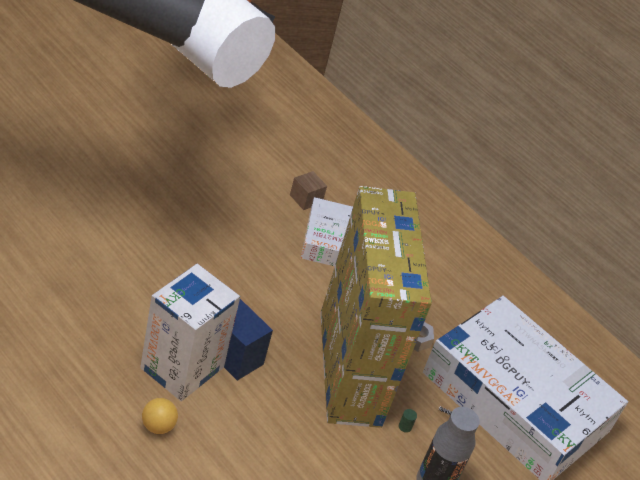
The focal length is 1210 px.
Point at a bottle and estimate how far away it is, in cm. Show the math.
Pixel: (450, 447)
Endpoints: (433, 439), (469, 457)
Apparent size = √((469 − 433)² + (457 − 439)²) = 40 px
Physical size ≈ 4.1 cm
Distance = focal length × physical size / apparent size = 1210 × 4.1 / 40 = 124.0 cm
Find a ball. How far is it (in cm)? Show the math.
Pixel: (159, 415)
Endpoints: (142, 416), (177, 416)
Apparent size = 177 − 142 = 35 px
Physical size ≈ 3.6 cm
Distance = focal length × physical size / apparent size = 1210 × 3.6 / 35 = 124.5 cm
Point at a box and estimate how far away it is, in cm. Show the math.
Pixel: (524, 388)
Endpoints: (458, 325), (590, 447)
Apparent size = √((590 − 458)² + (447 − 325)²) = 180 px
Physical size ≈ 20.0 cm
Distance = focal length × physical size / apparent size = 1210 × 20.0 / 180 = 134.4 cm
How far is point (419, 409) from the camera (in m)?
1.38
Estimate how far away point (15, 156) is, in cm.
153.2
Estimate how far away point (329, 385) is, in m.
1.35
